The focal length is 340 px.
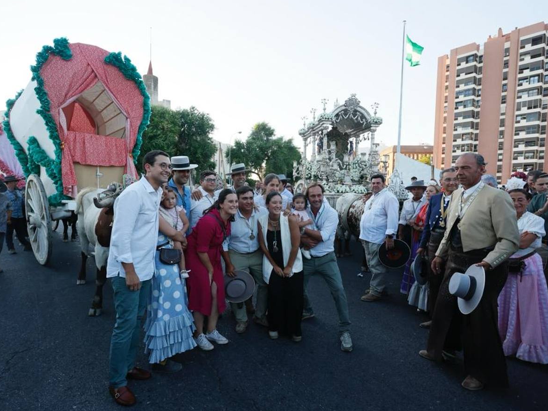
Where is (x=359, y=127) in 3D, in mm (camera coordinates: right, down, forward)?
(4298, -3926, 17142)

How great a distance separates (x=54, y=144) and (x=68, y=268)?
2321 millimetres

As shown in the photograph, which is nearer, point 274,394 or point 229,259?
point 274,394

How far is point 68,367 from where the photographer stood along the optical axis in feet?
9.77

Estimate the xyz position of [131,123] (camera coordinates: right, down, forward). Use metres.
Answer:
(-2.76, -1.59, 6.54)

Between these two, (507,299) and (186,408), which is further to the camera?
(507,299)

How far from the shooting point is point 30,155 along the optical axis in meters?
6.11

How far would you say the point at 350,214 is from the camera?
768 centimetres

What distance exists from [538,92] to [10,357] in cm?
5791

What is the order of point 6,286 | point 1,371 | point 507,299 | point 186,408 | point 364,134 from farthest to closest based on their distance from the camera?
point 364,134 → point 6,286 → point 507,299 → point 1,371 → point 186,408

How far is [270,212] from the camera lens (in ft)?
11.8

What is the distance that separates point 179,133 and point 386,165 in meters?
16.0

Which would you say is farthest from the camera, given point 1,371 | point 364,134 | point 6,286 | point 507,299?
point 364,134

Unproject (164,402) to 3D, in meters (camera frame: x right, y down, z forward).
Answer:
(-0.82, 1.48, 2.53)

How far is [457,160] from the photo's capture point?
2.91 m

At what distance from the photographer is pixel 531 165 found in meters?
44.4

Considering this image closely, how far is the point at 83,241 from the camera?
519 cm

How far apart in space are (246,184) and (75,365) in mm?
2659

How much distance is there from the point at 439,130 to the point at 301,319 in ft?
195

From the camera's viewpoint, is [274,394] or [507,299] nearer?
[274,394]

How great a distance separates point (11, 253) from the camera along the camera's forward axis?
7.70 m

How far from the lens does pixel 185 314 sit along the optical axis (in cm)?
301

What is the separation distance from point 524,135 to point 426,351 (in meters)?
53.8
